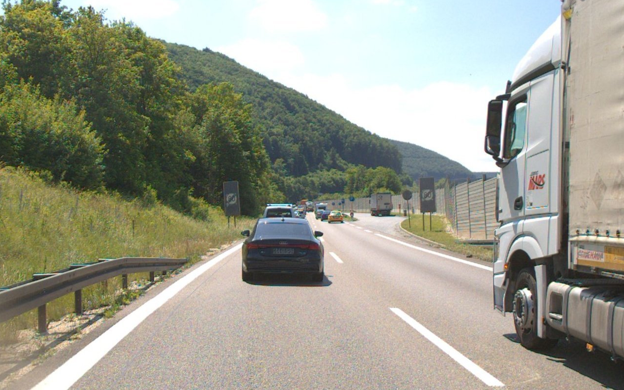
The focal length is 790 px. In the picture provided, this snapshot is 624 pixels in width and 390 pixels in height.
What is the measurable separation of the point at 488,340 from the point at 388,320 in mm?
2080

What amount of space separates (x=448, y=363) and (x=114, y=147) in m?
44.9

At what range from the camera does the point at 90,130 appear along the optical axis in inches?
1755

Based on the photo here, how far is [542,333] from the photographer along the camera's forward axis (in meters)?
9.29

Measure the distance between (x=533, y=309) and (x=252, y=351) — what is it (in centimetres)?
331

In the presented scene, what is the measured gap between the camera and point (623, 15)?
7126 mm

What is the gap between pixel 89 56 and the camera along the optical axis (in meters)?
52.1

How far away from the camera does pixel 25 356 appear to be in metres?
8.30

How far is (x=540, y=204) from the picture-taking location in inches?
360

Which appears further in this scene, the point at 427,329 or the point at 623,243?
the point at 427,329

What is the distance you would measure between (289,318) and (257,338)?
1889 mm

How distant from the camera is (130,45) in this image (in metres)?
60.9

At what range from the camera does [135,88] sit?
5237cm

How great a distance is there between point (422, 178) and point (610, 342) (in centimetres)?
4723

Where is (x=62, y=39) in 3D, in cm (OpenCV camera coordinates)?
(-1625, -971, 5099)

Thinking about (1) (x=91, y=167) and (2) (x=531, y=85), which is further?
(1) (x=91, y=167)

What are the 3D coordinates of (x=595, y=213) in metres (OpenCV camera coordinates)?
(2.65, 0.16, 7.57)

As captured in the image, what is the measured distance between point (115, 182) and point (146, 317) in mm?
42143

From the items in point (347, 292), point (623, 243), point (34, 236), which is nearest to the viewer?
point (623, 243)

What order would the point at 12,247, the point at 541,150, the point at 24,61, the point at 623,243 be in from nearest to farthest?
the point at 623,243, the point at 541,150, the point at 12,247, the point at 24,61

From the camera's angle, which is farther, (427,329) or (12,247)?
(12,247)

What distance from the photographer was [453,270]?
71.4ft

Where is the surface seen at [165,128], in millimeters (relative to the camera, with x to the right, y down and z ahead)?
(-11226, -4889, 60323)
